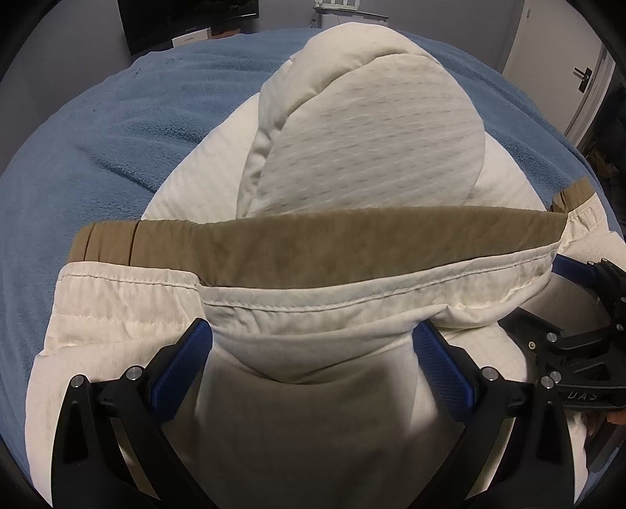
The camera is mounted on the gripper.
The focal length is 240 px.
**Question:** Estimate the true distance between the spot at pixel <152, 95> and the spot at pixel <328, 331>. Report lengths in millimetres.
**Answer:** approx 381 millimetres

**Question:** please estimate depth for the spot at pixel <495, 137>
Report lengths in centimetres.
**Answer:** The spot at pixel <495, 137> sits about 19.6 centimetres away.

